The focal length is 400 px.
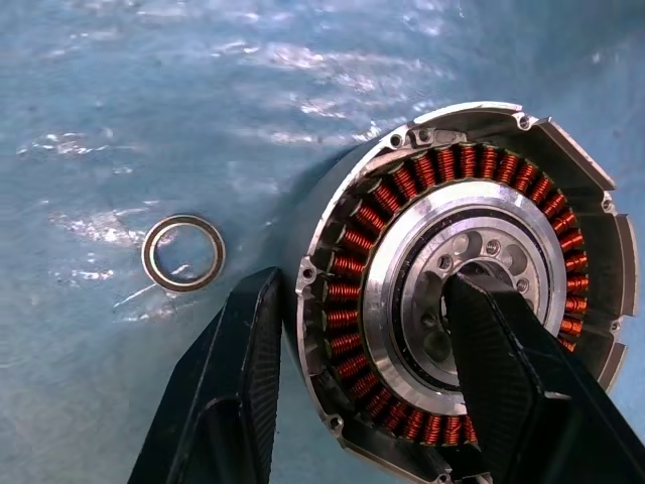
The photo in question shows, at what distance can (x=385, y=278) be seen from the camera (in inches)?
3.75

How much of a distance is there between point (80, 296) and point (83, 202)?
0.078ft

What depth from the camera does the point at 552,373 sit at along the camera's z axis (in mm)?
64

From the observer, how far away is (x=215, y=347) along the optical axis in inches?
2.73

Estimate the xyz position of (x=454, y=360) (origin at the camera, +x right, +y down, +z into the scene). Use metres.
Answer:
(0.033, 0.028, 0.096)

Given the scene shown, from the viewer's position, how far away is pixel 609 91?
0.141 metres

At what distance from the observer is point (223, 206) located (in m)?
0.106

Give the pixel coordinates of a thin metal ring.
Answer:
(183, 253)

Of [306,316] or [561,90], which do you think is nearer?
[306,316]

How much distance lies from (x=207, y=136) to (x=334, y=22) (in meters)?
0.047

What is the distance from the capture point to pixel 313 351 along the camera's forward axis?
0.316 feet

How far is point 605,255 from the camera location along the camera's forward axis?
10.9cm

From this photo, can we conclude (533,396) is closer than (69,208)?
Yes

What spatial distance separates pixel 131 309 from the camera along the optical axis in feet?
0.337

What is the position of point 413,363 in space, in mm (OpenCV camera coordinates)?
(23, 30, 99)

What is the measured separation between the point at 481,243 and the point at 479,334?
0.090ft

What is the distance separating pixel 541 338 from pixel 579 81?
0.110 meters

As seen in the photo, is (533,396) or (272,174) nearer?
(533,396)
